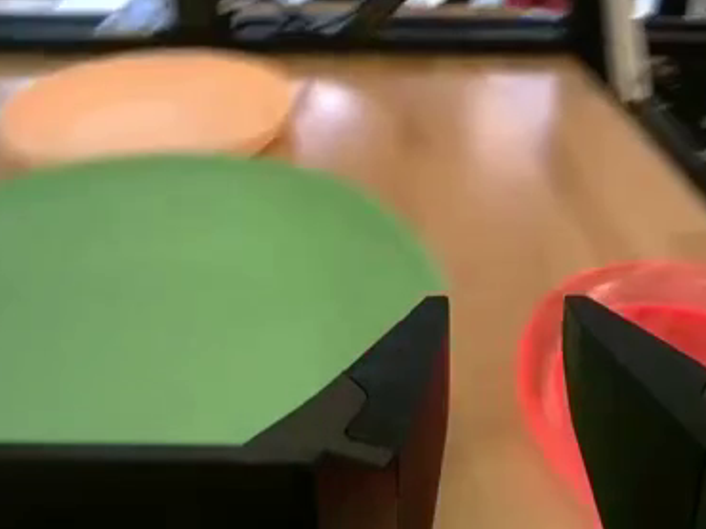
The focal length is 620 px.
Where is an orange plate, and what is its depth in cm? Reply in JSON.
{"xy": [155, 102], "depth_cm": 45.9}
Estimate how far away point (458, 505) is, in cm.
21.3
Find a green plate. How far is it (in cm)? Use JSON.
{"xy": [132, 300], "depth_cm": 26.0}
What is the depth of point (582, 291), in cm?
29.1
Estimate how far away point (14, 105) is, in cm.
40.6
